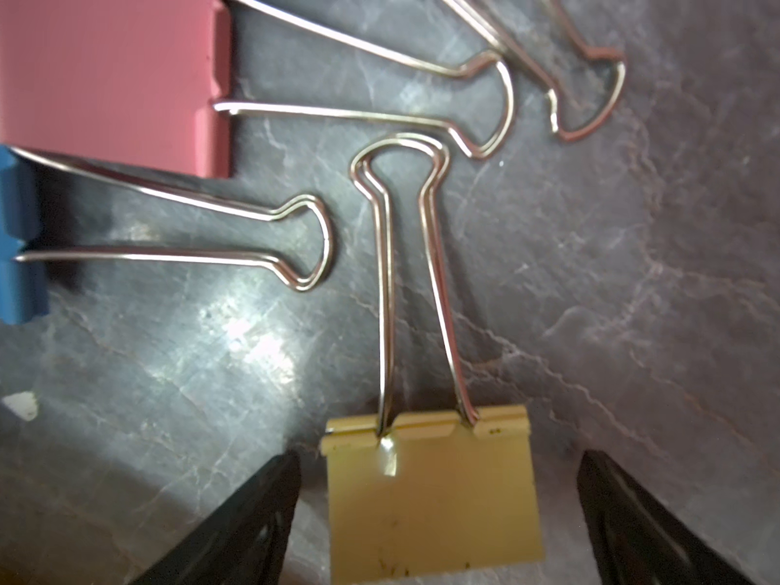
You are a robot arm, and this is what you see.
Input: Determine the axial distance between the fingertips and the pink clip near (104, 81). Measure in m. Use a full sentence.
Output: The pink clip near (104, 81) lies ahead of the gripper tips, along the gripper axis, by 0.016 meters.
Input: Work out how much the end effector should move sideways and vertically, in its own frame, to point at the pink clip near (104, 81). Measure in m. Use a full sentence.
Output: To center the pink clip near (104, 81) on the tool axis, the gripper moves 0.069 meters to the left and 0.093 meters up.
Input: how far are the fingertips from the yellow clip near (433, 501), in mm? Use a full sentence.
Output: The yellow clip near (433, 501) lies roughly 17 millimeters from the fingertips.
